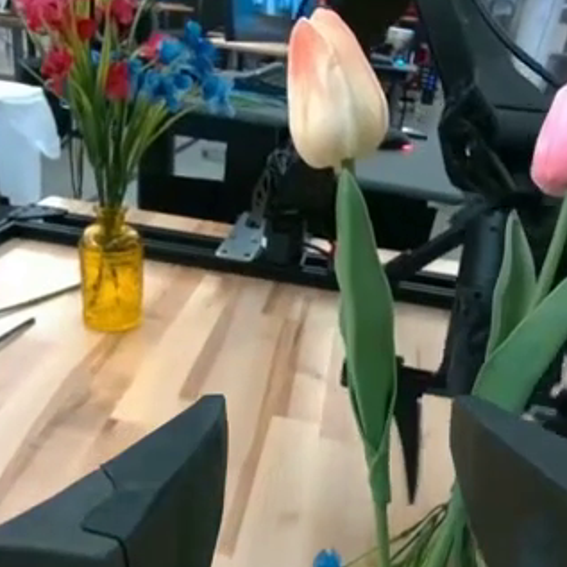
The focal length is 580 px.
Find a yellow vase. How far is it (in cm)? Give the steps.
Location: (111, 251)
Edges: (110, 210), (110, 331)
Apparent span = 331 - 210 = 121 px
Actual span ~ 12.4 cm
Depth = focal length * actual span / apparent span = 580 * 12.4 / 121 = 59.4 cm
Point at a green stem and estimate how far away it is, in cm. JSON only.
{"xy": [553, 258], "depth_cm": 20.2}
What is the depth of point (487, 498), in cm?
9.1
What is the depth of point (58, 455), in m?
0.44
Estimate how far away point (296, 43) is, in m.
0.18
